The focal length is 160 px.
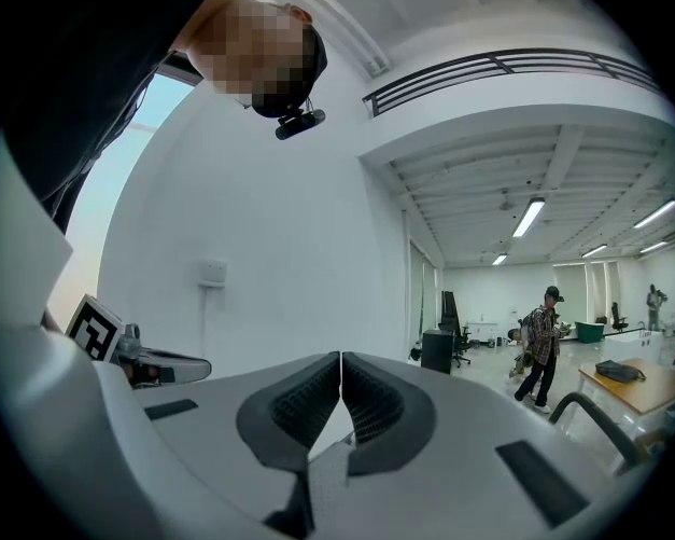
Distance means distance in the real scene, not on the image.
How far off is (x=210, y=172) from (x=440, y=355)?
8.483ft

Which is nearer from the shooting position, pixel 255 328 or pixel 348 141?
pixel 255 328

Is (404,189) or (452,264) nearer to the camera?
(404,189)

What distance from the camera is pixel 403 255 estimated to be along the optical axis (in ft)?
6.223

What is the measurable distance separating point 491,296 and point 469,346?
1.771 m

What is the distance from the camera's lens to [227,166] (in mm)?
511

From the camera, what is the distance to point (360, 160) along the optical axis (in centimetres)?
126.2

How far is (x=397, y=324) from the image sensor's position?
1.628 m

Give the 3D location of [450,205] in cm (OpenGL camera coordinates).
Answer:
(169.2, 98.3, -205.9)

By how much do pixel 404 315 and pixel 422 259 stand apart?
220.7 cm

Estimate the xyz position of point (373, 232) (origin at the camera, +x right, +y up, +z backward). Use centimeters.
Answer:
(29.7, 31.6, -132.5)

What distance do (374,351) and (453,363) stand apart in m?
3.272

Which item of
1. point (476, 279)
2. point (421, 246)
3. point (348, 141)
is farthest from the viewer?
point (476, 279)

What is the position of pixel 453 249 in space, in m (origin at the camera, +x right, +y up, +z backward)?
(3.030, 0.549, -3.687)

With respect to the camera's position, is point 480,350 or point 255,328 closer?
point 255,328

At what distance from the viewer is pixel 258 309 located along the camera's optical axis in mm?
590

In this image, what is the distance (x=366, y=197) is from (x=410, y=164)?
30.98 inches

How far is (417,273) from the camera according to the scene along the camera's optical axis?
3.054 metres

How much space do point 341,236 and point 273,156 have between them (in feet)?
1.906

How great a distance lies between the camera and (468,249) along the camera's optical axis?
3.523m

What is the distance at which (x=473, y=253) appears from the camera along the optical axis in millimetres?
3757

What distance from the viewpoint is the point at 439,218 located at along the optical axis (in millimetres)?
2459

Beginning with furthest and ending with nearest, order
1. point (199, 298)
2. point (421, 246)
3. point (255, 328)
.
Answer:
point (421, 246), point (255, 328), point (199, 298)
